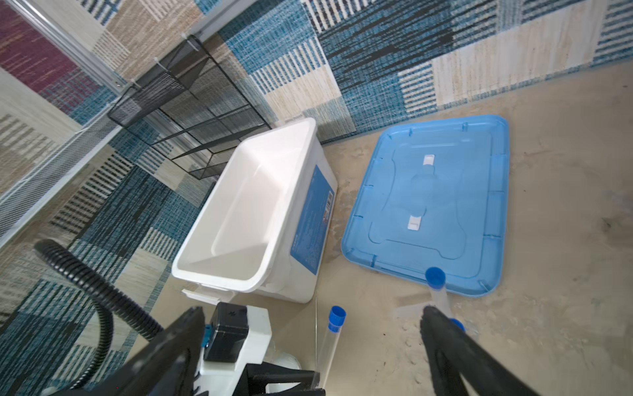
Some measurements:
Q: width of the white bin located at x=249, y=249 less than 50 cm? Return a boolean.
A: true
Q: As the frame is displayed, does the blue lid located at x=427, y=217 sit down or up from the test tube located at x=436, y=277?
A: up
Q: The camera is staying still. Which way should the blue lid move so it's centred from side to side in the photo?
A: left
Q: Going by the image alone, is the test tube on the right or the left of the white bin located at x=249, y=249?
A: right
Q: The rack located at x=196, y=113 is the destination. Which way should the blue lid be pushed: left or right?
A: left
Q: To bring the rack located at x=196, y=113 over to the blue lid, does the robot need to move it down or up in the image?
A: down
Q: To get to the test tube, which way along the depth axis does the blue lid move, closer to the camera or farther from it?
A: closer
